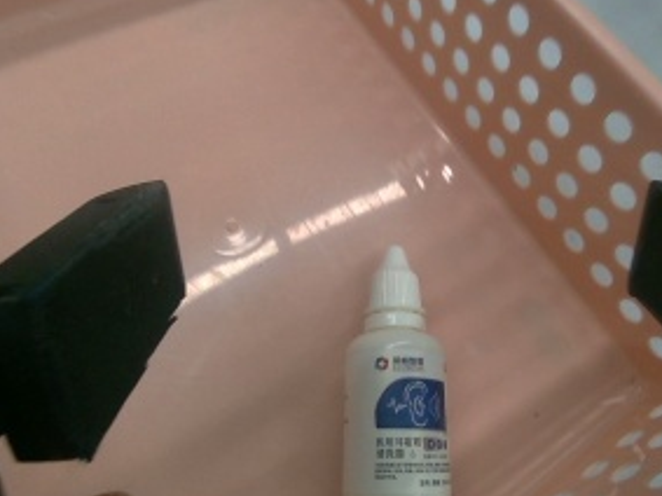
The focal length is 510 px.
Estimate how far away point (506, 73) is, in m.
0.169
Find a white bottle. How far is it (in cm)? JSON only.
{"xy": [396, 448], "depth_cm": 13.7}
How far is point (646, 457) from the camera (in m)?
0.139
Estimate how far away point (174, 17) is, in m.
0.227
